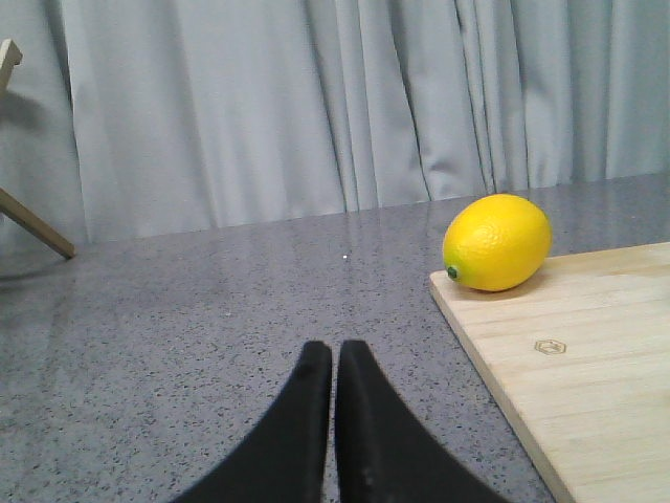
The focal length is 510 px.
<question>Report the depth value at pixel [302, 441].
A: 1.9 centimetres
B: 4.7 centimetres
C: 2.9 centimetres
D: 7.4 centimetres</question>
<answer>D</answer>
<question>Roughly how far is the lemon at [497, 241] from pixel [558, 60] in the actual scene?
A: 45.7 centimetres
B: 97.6 centimetres
C: 208.3 centimetres
D: 444.6 centimetres</question>
<answer>A</answer>
<question>Tell me the depth offset from pixel [589, 261] to pixel [497, 175].
A: 31.8 centimetres
B: 60.3 centimetres
C: 114.4 centimetres</question>
<answer>A</answer>
<question>Of pixel [164, 320] and pixel [60, 476], which is a longer way from the camera?
A: pixel [60, 476]
B: pixel [164, 320]</question>
<answer>B</answer>
<question>Pixel [558, 60] or the lemon at [497, 241], which one's closer?
A: pixel [558, 60]
B: the lemon at [497, 241]</question>
<answer>B</answer>
<question>distance pixel [60, 476] and pixel [302, 441]
A: 3.4 centimetres
B: 26.0 centimetres
C: 6.7 centimetres
D: 13.1 centimetres</question>
<answer>B</answer>
<question>the camera and pixel [155, 18] more than 200 centimetres apart?
A: No
B: Yes</question>
<answer>A</answer>
